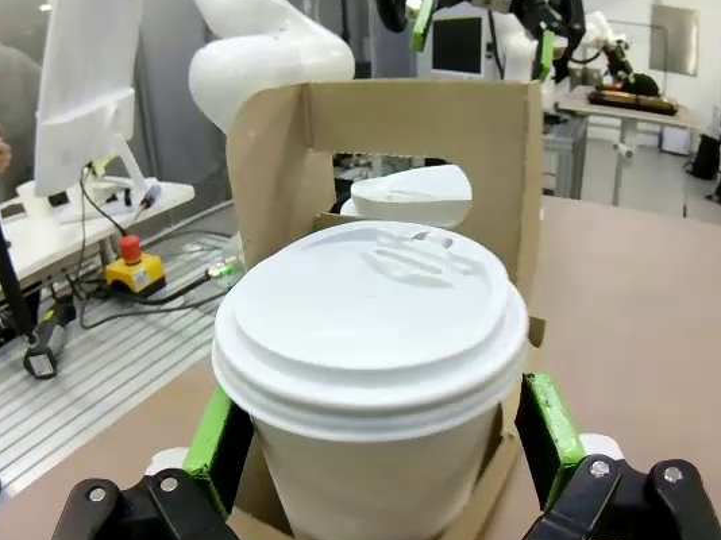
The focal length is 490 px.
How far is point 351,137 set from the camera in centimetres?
17.8

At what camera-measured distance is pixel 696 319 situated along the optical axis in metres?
0.398

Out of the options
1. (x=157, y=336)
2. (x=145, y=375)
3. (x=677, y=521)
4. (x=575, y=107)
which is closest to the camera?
(x=677, y=521)

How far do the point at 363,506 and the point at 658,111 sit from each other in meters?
2.045

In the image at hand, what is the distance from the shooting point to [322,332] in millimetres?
97

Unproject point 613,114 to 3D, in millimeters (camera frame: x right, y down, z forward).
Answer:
(915, -559, 1554)

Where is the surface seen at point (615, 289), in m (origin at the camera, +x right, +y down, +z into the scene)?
(0.263, 0.021, 0.463)

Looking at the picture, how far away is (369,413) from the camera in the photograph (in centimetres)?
8.6

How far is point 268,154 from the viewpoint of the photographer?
0.167 metres

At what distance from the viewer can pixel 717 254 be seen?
0.520 meters

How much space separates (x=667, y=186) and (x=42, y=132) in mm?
4463

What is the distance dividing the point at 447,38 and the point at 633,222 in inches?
100.51

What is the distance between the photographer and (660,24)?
4529mm

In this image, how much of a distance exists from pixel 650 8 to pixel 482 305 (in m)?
6.378

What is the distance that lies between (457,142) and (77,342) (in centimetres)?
71.1

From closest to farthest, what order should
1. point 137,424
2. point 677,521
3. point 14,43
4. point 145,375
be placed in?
point 677,521
point 137,424
point 145,375
point 14,43

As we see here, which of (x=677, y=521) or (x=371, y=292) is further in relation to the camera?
(x=371, y=292)

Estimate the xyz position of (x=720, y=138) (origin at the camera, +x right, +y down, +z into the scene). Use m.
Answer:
(3.737, -1.349, 4.003)

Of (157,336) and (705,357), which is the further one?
(157,336)

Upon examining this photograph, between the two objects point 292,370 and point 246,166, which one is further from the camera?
point 246,166

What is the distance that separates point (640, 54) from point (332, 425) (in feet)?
20.869

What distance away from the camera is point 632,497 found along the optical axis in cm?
8.4

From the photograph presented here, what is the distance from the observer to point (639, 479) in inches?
3.46
